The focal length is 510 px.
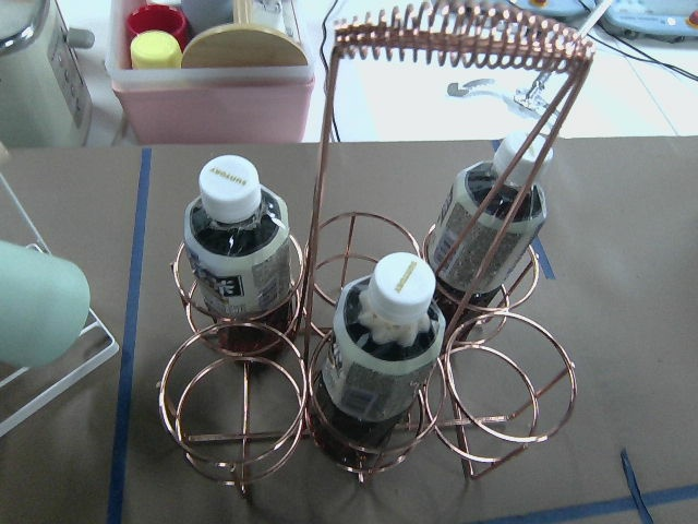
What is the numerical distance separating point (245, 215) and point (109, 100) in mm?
548

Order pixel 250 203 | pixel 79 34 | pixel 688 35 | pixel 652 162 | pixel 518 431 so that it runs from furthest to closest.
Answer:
1. pixel 688 35
2. pixel 652 162
3. pixel 79 34
4. pixel 518 431
5. pixel 250 203

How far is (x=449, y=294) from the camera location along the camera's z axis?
363 mm

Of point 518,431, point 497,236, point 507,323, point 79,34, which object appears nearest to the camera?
point 497,236

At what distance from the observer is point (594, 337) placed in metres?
0.483

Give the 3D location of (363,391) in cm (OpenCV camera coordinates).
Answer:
(0.8, 7.1, 28.6)

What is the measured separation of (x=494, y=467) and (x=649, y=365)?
19.2 centimetres

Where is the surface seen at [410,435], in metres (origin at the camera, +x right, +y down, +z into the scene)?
(0.049, 0.138, 0.410)

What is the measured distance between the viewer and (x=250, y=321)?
335mm

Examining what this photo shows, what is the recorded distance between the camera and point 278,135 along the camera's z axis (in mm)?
692

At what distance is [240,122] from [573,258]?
43.3cm

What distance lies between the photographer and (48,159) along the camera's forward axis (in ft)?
1.696

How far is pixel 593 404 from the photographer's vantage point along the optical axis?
446mm

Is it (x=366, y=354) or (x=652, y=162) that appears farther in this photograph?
(x=652, y=162)

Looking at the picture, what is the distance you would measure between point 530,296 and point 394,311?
0.302 meters

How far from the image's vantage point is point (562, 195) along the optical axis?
57.8 cm

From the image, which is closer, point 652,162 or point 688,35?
point 652,162

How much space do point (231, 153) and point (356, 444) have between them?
34.6 cm

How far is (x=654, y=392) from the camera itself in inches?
18.07

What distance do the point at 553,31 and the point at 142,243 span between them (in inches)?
16.13

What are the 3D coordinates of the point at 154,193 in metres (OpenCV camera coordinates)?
(-0.197, -0.072, 0.511)

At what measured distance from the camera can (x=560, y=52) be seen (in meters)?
0.171

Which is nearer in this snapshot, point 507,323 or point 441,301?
point 441,301
